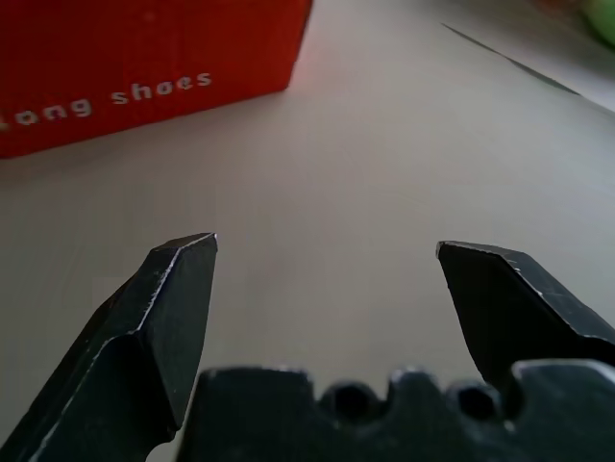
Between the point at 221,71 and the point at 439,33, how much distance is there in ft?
0.544

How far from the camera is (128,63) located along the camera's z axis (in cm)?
14.0

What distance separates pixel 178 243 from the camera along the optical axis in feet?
0.286

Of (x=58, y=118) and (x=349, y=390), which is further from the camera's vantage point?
(x=58, y=118)

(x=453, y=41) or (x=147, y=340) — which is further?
(x=453, y=41)

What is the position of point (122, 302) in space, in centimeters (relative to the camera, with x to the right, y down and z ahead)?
(-3.0, 1.2, 6.4)

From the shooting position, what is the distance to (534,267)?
0.238ft

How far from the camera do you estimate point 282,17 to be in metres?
0.157

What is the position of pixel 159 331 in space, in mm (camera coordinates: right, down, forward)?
(-24, 17, 62)

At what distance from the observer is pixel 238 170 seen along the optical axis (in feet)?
0.544

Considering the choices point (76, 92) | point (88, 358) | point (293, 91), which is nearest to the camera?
point (88, 358)

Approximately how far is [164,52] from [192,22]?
0.016m

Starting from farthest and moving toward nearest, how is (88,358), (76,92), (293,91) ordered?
(293,91)
(76,92)
(88,358)

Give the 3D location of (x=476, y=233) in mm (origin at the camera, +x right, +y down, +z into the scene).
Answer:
(79, 2, 172)

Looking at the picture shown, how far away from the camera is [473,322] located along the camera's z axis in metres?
0.086

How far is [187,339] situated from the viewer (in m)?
0.076

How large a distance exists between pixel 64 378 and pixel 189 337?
26 mm

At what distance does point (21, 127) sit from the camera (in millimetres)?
141

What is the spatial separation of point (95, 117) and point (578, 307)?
170 mm

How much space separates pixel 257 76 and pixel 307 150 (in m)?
0.042

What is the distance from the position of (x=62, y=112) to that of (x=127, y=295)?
4.52 inches

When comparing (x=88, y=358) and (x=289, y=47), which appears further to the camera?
(x=289, y=47)

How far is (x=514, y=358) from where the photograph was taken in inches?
2.75
